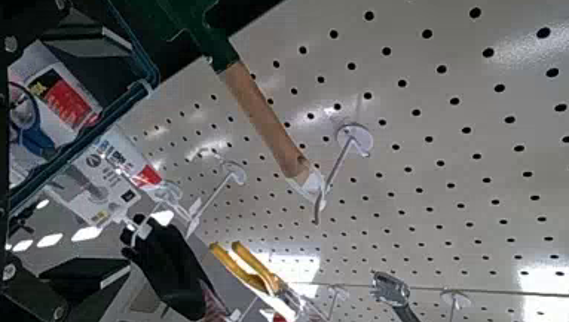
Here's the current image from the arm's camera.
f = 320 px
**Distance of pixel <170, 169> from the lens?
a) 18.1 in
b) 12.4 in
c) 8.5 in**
a

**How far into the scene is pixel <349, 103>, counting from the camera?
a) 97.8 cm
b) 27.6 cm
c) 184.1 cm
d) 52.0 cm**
b

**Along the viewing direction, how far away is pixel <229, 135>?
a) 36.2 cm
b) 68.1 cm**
a

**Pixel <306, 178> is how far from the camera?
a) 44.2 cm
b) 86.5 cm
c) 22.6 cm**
c

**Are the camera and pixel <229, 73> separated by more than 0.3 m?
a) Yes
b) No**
b

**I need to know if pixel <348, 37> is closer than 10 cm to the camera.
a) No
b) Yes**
a

